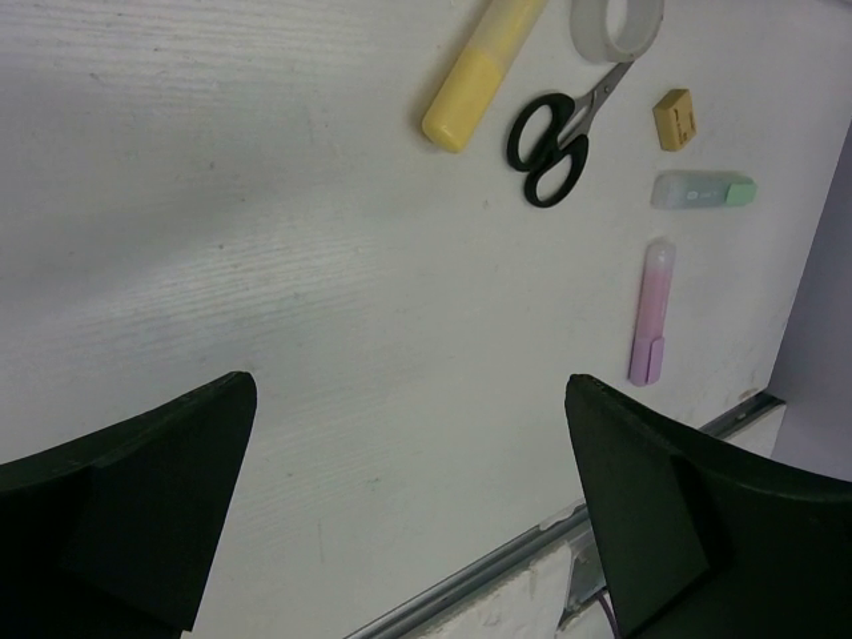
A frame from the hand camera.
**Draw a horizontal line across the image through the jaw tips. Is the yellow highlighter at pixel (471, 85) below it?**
no

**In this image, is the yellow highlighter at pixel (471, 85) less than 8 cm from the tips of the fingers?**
no

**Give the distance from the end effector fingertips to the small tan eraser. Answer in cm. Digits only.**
27.3

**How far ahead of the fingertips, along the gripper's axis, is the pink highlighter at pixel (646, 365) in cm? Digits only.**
15.2

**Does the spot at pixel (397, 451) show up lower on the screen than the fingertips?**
yes

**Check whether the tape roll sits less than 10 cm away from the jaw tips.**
no

